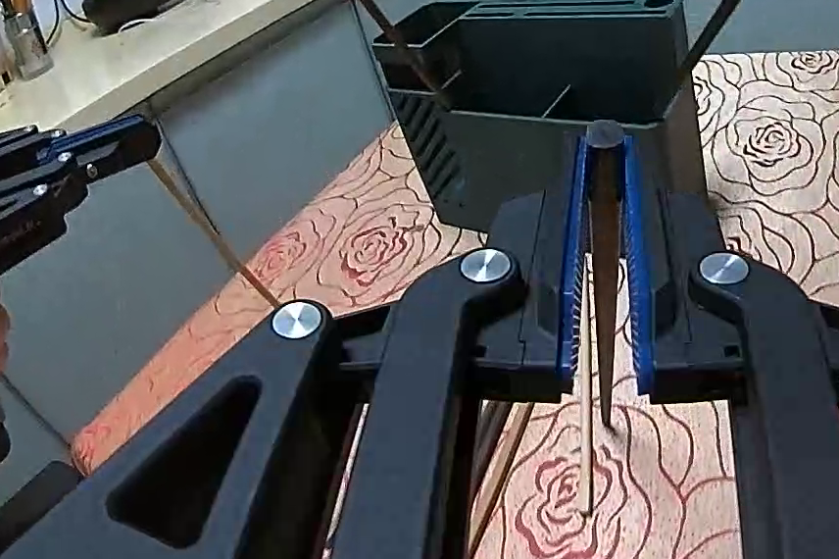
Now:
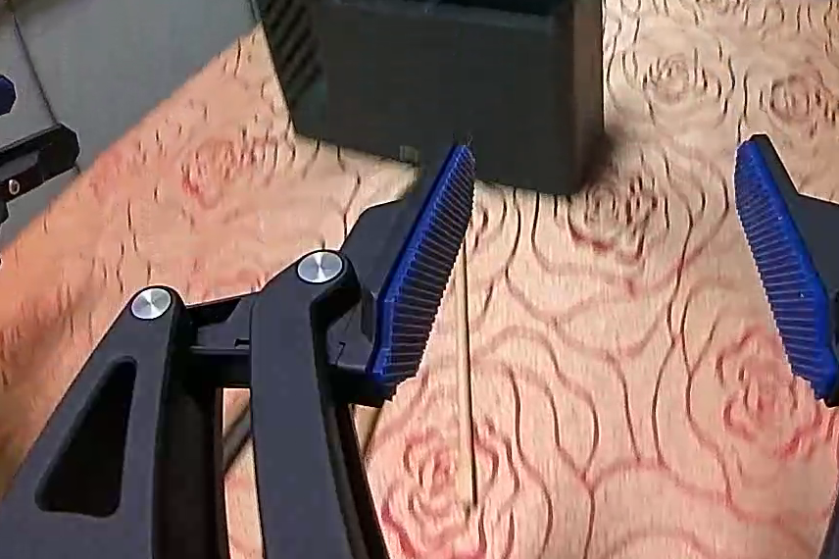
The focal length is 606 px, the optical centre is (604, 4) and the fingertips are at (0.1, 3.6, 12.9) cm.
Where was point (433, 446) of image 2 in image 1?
[560, 469]
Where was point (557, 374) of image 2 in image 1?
[662, 409]
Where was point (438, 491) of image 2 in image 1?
[562, 503]
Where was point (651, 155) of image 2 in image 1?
[748, 217]
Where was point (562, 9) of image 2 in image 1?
[657, 112]
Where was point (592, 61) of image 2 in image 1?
[690, 145]
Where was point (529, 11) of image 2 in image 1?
[629, 118]
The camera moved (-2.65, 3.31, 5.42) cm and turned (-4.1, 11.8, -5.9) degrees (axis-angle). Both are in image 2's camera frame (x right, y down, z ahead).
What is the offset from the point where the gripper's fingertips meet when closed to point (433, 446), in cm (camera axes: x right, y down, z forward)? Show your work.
In image 1: (560, 469)
Lens distortion: too large to triangulate
Estimated depth ≈ 18.8 cm
Right of the camera ≈ -6.9 cm
Down from the camera ≈ 17.8 cm
Offset = (right, down, depth) − fingertips = (-6.9, 17.8, 18.8) − (0.1, 3.6, 12.9) = (-7.0, 14.2, 5.9) cm
Between the fingers? no
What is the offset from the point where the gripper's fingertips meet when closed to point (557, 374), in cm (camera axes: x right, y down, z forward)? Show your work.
In image 1: (662, 409)
Lens distortion: too large to triangulate
Estimated depth ≈ 22.7 cm
Right of the camera ≈ -2.1 cm
Down from the camera ≈ 16.0 cm
Offset = (right, down, depth) − fingertips = (-2.1, 16.0, 22.7) − (0.1, 3.6, 12.9) = (-2.2, 12.4, 9.8) cm
Between the fingers? no
